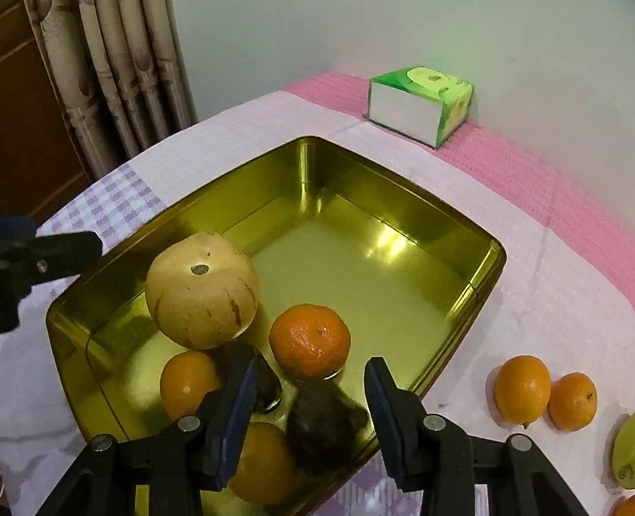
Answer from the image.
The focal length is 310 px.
| the green tissue box at [421, 100] distance to camera | 285 millimetres |
| distance camera to the pale striped melon at [202, 290] | 138 millimetres |
| the gold tin at [485, 268] depth from viewpoint | 177 millimetres |
| depth at pixel [230, 70] | 673 millimetres |
| pixel [392, 315] camera distance | 184 millimetres |
| true distance pixel [444, 315] to the gold tin at [485, 268] | 41 millimetres |
